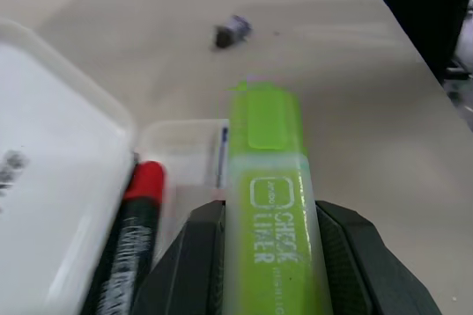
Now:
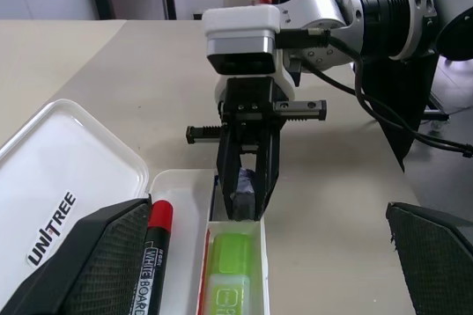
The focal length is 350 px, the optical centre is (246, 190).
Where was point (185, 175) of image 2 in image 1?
[184, 129]
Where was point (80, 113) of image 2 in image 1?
[30, 38]
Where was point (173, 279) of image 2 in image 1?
hidden
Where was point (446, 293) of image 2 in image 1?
on the gripper
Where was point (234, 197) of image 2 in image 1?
moved
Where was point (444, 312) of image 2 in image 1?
on the gripper
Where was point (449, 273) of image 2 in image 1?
on the gripper
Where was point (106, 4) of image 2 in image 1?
out of view
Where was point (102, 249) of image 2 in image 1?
on the gripper
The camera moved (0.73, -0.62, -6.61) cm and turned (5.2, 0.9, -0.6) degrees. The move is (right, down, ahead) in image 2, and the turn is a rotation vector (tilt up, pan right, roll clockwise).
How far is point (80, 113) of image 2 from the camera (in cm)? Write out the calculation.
Match in image 1: (30, 38)
Lens distortion: small
With the camera's turn undone = (30, 38) rotated by (-5.2, -0.9, 0.6) degrees = (31, 71)
Disparity in x = 31 − 80 = -49 px
Pixels from centre = 31 − 246 = -215 px
Depth = (focal length × move right − pixels from centre × move ahead) ÷ disparity = (350 × 0.73 − (-215) × (-6.61)) ÷ (-49) = (255.5 − 1421.15) ÷ (-49) = -1165.65 ÷ (-49) = 23.8 cm
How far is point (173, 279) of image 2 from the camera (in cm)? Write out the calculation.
Match in image 1: hidden, so can't triangulate
Depth ≈ 21.9 cm
